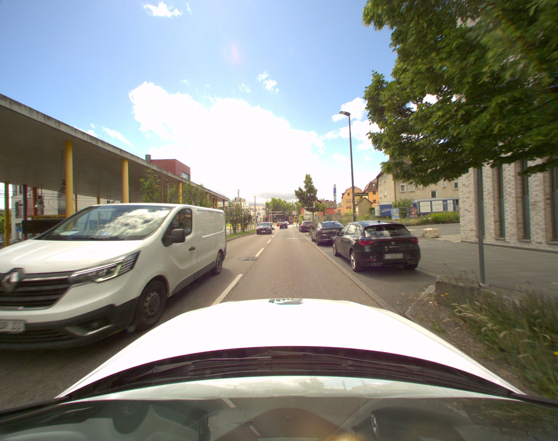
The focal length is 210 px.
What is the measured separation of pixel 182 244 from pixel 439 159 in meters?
4.37

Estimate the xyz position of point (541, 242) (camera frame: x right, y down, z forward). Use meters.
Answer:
(8.98, 0.79, 7.26)

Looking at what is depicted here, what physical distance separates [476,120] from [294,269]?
5.57 metres

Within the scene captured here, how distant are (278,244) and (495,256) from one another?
399 inches

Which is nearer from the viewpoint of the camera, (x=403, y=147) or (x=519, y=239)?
(x=403, y=147)

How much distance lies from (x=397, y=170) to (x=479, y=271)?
13.0 feet

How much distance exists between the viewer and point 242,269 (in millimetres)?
6860

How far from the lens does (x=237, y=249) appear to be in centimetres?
1167

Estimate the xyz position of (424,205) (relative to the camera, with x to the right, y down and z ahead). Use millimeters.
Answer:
(23031, -2126, 34054)

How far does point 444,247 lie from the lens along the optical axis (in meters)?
9.13

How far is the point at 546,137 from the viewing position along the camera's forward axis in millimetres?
1649

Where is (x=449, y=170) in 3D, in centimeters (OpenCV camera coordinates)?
(242, -70, 303)

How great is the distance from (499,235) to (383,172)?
9142mm

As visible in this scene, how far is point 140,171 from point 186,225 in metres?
12.6

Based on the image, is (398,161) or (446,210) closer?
(398,161)

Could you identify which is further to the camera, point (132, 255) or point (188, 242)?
point (188, 242)

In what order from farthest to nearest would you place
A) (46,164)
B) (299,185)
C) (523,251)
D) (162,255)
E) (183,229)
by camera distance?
(299,185) → (46,164) → (523,251) → (183,229) → (162,255)

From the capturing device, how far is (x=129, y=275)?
2.81m

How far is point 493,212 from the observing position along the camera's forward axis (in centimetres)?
898

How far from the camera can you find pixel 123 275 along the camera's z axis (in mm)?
2776

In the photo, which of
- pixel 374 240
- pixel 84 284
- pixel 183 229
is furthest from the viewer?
pixel 374 240

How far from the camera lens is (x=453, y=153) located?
2385 millimetres

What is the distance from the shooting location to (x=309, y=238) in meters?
17.9
